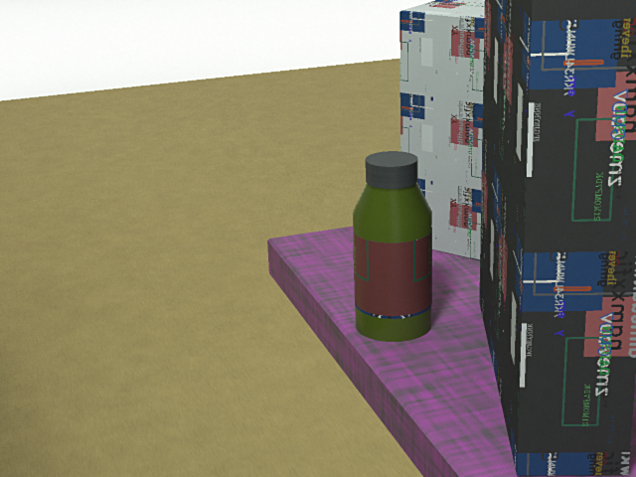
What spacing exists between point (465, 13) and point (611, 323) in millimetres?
298

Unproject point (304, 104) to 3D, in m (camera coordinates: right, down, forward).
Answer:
(-0.052, -0.521, 4.470)

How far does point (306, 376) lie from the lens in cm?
238.6

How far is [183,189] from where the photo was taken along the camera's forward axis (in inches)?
139.97

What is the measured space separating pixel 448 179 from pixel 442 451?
260mm

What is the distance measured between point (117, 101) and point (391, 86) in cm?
111.0

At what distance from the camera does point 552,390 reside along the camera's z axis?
51.7 centimetres

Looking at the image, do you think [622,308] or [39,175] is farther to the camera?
[39,175]

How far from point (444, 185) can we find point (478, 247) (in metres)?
0.048

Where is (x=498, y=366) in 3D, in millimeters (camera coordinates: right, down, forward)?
(96, 68, 608)

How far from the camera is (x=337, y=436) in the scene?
2.157 metres

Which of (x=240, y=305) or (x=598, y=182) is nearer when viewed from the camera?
(x=598, y=182)

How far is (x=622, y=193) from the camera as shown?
1.583 feet

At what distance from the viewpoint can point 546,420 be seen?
20.60 inches

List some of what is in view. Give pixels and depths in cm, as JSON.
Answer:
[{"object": "bottle", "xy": [393, 250], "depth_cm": 65.0}]

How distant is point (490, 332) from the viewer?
2.126 feet

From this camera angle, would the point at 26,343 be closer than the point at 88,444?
No

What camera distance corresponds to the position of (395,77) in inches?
191.03
